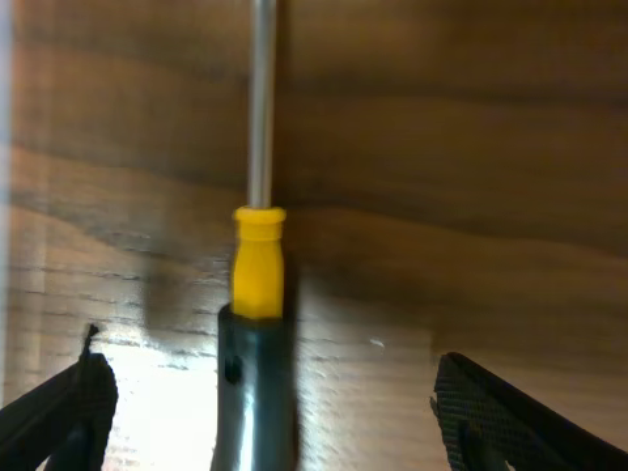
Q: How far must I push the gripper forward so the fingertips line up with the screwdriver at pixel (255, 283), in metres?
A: 0.010 metres
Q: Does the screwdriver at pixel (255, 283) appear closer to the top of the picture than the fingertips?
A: yes
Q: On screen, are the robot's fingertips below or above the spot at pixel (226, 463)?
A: above
